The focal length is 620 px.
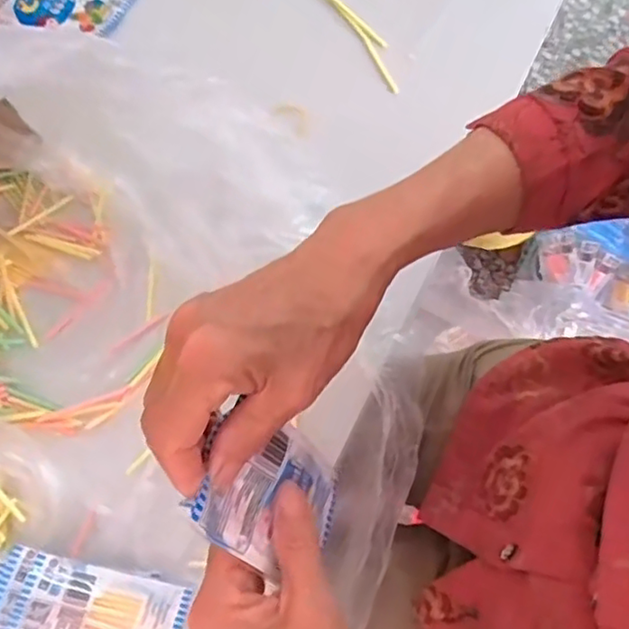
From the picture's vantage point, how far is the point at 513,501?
43.7 centimetres

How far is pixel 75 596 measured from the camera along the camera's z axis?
413 millimetres

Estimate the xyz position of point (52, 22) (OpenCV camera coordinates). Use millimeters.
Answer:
(-244, -273, 593)

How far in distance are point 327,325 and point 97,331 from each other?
298mm

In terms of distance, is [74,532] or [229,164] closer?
[74,532]

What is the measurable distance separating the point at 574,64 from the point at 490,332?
0.86m

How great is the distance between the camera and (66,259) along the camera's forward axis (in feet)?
1.71

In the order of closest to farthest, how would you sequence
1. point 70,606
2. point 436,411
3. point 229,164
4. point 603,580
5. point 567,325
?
point 603,580
point 70,606
point 229,164
point 436,411
point 567,325

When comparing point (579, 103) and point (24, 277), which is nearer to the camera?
point (579, 103)

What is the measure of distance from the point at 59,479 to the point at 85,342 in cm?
10.6

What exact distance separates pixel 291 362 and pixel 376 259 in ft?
0.19

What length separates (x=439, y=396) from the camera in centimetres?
57.6

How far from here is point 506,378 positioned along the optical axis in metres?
0.53

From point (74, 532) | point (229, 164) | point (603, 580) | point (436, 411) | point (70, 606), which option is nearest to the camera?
point (603, 580)

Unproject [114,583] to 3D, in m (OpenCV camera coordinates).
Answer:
(-0.132, 0.177, 0.421)

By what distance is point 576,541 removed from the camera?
0.36 m

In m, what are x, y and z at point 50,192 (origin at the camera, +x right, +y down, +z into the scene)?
(-0.222, -0.103, 0.539)

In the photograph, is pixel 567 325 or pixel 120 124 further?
pixel 567 325

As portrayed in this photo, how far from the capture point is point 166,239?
50.5 centimetres

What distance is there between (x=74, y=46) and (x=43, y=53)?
0.060 ft

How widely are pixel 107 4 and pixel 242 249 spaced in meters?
0.30

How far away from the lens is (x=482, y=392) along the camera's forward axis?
1.785 ft

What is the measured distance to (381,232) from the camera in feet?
0.91
